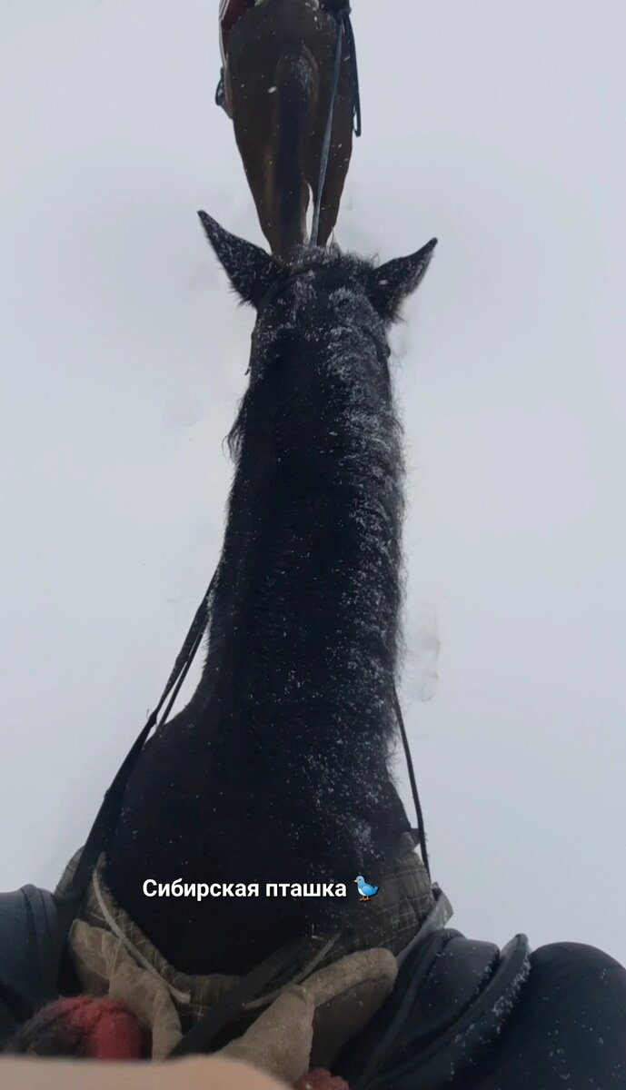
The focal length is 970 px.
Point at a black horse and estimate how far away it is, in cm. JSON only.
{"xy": [287, 628], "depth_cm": 124.9}
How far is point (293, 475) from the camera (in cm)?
132.8
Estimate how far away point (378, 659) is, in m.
1.303
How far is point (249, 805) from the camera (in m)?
1.182
